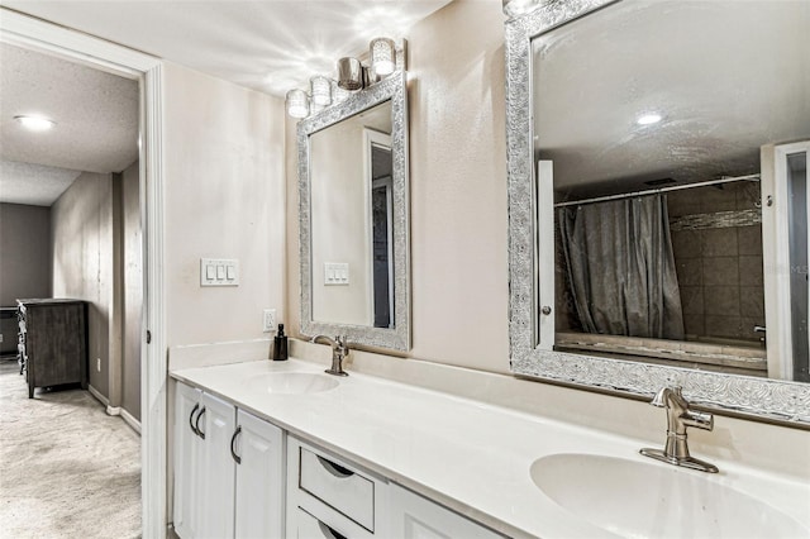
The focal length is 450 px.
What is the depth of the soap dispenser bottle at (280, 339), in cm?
211.7
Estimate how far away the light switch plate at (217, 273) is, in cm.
201.6
